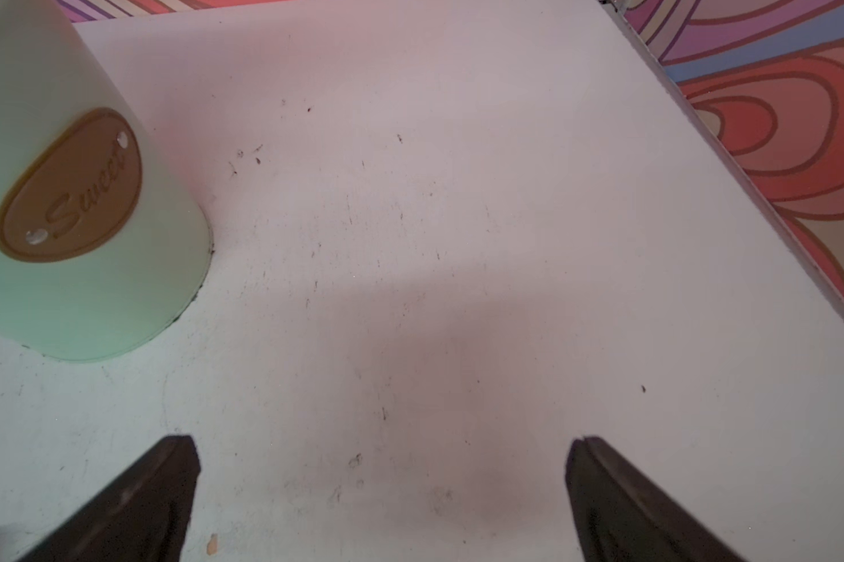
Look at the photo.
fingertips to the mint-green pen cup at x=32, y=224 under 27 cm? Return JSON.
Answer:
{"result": true}
